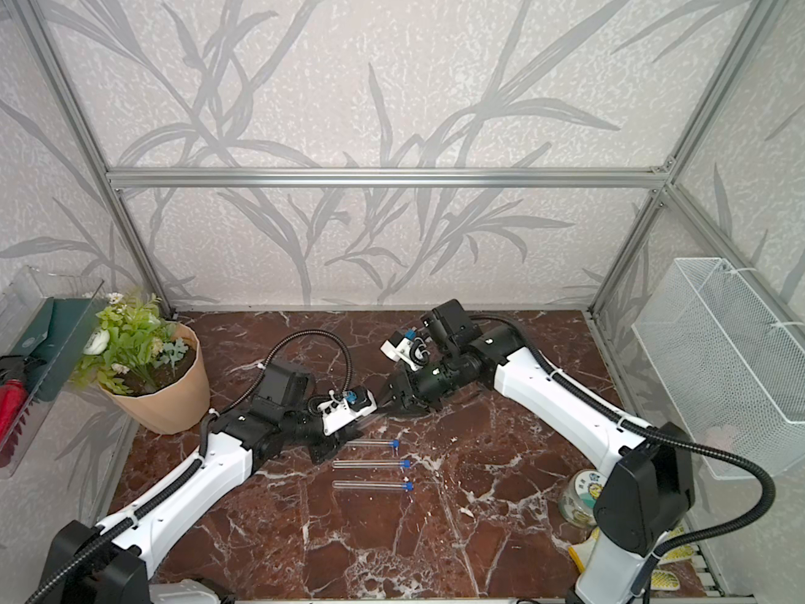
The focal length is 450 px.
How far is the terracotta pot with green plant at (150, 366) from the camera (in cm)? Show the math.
Edge pixels: (124, 411), (175, 322)
Real size ≈ 19.9 cm
Size in the image = √((175 - 124)² + (411 - 322)²) = 103 px
Depth = focal length × real size / size in the image = 450 × 19.9 / 103 = 86.9 cm
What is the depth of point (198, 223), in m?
1.067
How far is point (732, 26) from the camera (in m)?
0.770
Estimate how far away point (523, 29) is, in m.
0.776
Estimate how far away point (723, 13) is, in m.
0.760
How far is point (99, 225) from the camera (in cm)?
97.3
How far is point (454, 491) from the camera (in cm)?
90.7
